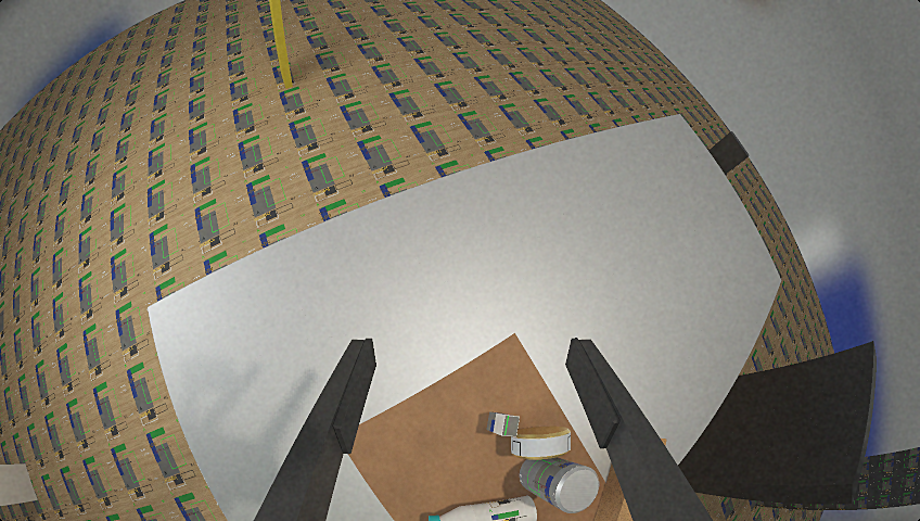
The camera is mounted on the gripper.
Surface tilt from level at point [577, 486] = 0°
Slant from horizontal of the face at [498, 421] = 89°
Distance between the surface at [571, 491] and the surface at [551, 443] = 3 in
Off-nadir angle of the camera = 25°
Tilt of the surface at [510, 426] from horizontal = 0°
